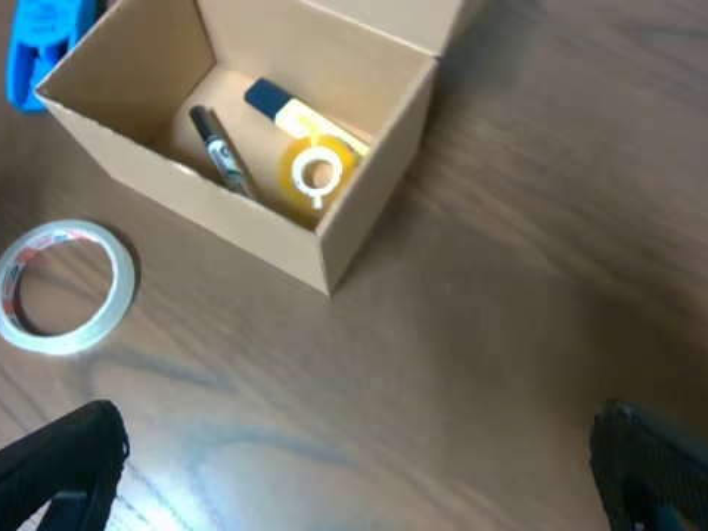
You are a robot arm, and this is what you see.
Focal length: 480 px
Query: Need depth of the point at (567, 282) from the camera.
Result: Approximately 33.4 cm
Query: Work out which of the point at (655, 121) and the point at (167, 191) is closer to the camera.
Result: The point at (167, 191)
Query: Tell me whether the point at (92, 289) is closer to the camera than the point at (123, 493).
Result: No
Query: Report the depth value at the point at (685, 261).
Result: Approximately 33.9 cm
Query: The point at (37, 365) — depth?
Result: Approximately 31.5 cm
Query: What is the Euclidean distance between the point at (92, 289) and the point at (655, 121)?
Result: Approximately 44.7 cm
